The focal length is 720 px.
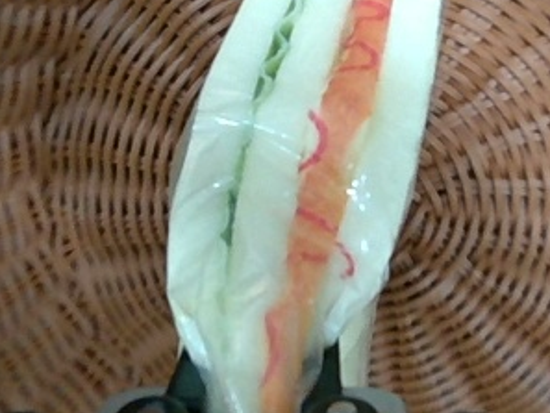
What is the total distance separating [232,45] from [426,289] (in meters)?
0.124

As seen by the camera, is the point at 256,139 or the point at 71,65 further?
the point at 71,65

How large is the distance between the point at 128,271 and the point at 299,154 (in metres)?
0.126

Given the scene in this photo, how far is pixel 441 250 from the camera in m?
0.244

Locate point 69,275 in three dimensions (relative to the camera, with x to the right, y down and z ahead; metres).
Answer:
(-0.073, 0.024, 0.266)

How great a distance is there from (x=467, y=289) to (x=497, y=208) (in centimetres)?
3.1

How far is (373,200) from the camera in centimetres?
15.1

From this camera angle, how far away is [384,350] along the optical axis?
0.257m

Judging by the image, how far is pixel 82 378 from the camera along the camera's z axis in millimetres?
265

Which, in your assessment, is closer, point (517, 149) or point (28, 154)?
point (517, 149)

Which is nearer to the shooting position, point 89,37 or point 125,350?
point 89,37

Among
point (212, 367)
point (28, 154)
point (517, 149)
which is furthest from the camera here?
point (28, 154)

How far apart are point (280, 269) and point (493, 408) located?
5.82 inches

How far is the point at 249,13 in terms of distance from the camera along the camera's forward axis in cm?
16.8

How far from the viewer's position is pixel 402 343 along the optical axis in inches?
10.06

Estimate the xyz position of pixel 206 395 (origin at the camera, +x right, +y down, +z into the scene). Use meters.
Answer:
(-0.012, 0.035, 0.138)

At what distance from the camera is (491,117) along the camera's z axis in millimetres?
227

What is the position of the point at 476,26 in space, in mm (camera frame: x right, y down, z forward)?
(63, -56, 216)

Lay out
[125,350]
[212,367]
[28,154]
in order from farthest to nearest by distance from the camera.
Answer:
[125,350] > [28,154] > [212,367]

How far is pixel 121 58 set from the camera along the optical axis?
0.789ft

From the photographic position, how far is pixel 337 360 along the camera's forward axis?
142 mm

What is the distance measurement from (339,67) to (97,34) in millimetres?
111

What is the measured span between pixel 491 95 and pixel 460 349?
9.0 cm
